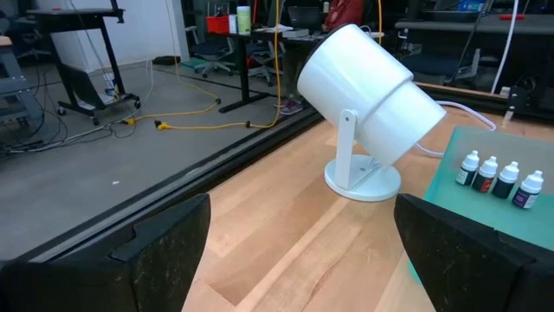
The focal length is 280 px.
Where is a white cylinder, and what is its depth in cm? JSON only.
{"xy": [352, 78], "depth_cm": 30.2}
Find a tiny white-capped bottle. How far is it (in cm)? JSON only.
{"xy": [468, 169], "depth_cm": 37.8}
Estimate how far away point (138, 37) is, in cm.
347.6
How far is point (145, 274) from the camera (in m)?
0.065
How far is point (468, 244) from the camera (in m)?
0.070
